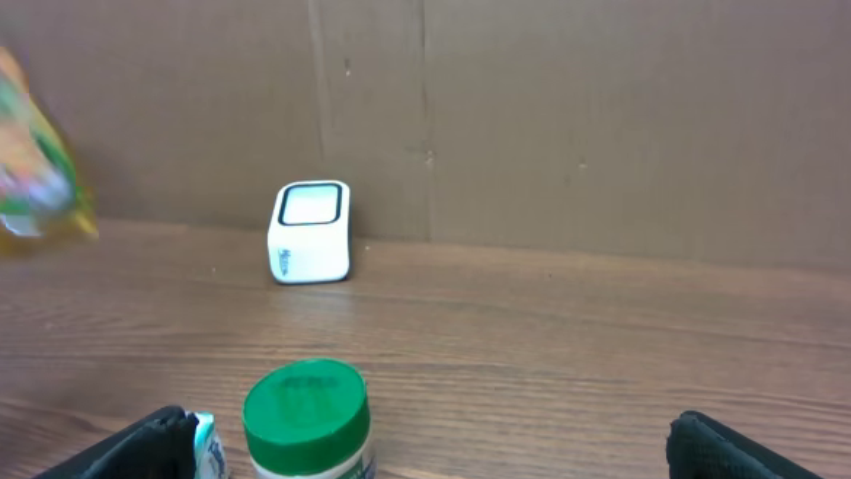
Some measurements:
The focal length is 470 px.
Please indicate whether the jar is to the right or left of the gripper jaws in the image.
Answer: Left
Look at the snack bag at column 35, row 198: is the jar to its left or its right in the photo?
Answer: Right
To be placed on the jar, does the snack bag at column 35, row 198 have to go down or up in the frame?
Answer: Down
